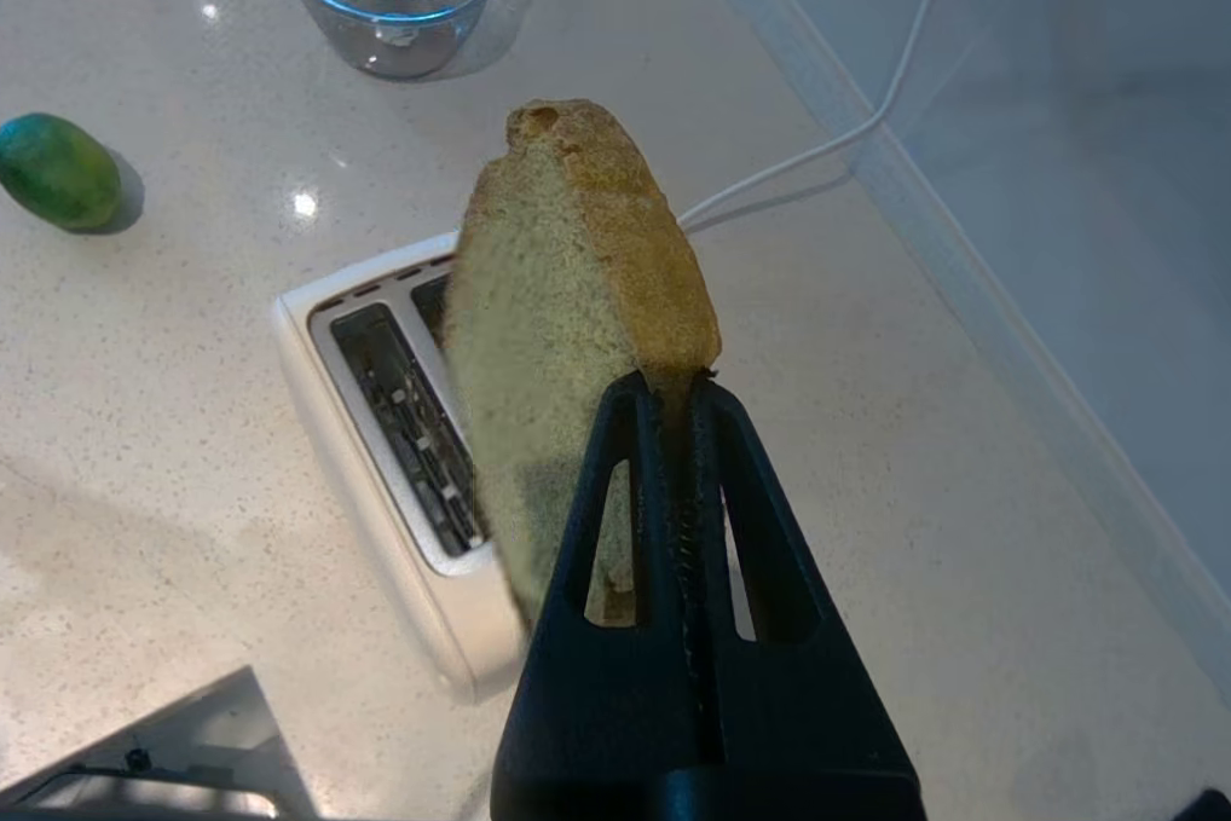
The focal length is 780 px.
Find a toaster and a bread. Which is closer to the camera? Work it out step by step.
Toaster: pixel (385, 449), depth ≈ 36.2 cm
Bread: pixel (571, 304), depth ≈ 11.9 cm
Depths: 11.9 < 36.2
Closer: bread
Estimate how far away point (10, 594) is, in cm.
45.2
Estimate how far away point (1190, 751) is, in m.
0.570
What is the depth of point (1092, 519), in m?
0.622
